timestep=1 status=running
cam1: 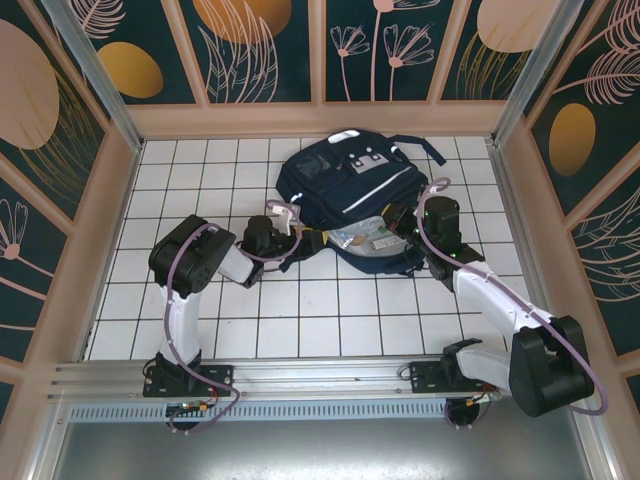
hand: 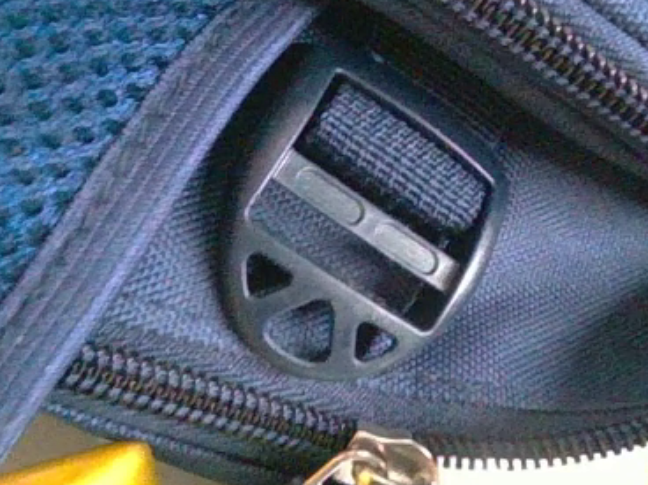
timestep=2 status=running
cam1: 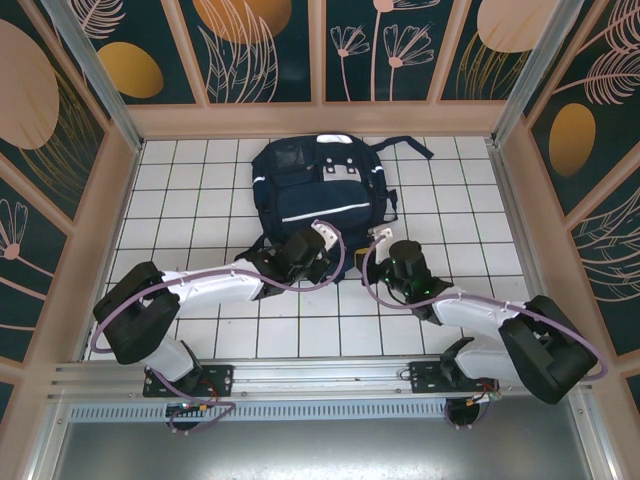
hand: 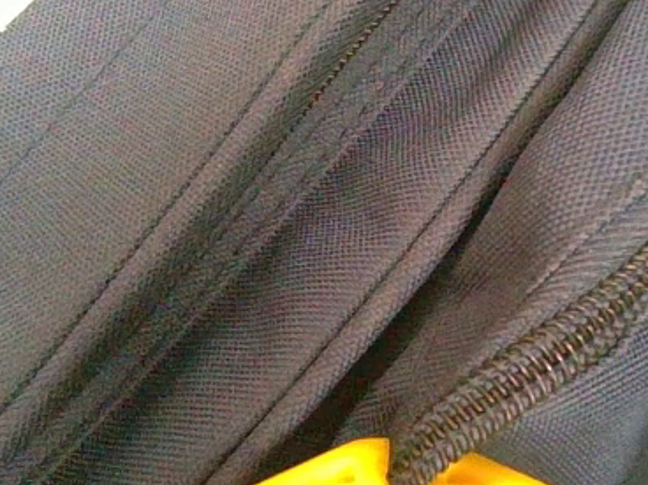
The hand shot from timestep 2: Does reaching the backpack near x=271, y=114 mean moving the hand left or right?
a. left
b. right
a
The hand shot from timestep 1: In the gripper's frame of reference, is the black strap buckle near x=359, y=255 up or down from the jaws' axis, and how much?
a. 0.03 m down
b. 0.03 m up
b
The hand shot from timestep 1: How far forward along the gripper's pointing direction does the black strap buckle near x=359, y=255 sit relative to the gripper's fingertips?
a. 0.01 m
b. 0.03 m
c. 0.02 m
a
